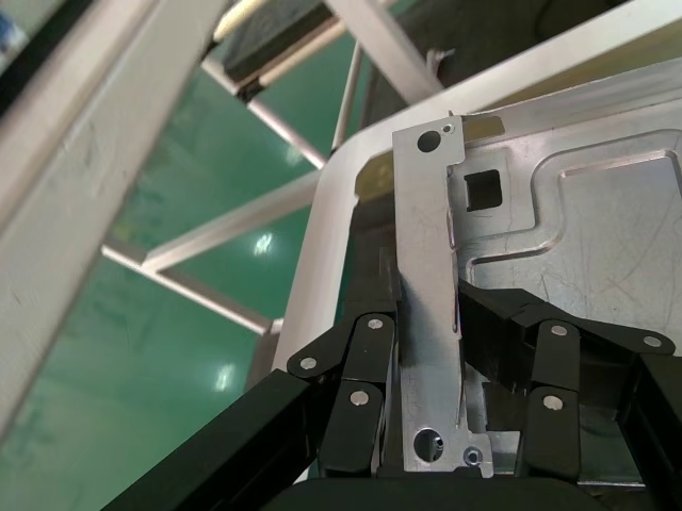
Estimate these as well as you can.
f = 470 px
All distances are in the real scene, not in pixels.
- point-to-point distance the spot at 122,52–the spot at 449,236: 15.7 cm
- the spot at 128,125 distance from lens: 19.8 cm
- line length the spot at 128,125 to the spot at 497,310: 16.4 cm
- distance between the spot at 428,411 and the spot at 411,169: 8.3 cm
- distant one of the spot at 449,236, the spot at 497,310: The spot at 449,236
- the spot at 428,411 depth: 13.4 cm
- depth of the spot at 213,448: 8.5 cm
